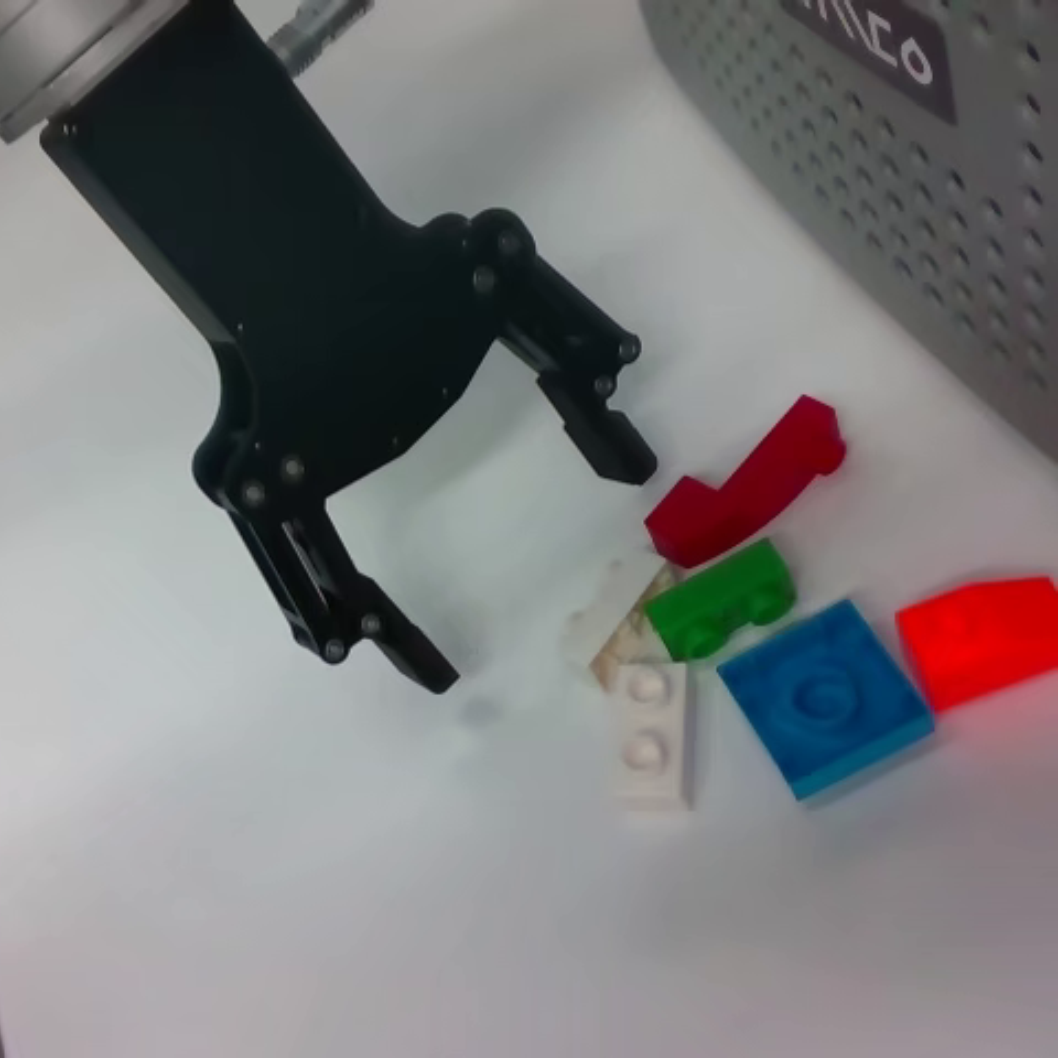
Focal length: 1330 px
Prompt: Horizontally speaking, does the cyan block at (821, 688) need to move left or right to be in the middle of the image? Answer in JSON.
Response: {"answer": "left"}

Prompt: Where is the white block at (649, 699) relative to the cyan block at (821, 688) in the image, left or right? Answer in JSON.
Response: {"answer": "left"}

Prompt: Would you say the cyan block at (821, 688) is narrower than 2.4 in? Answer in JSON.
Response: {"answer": true}

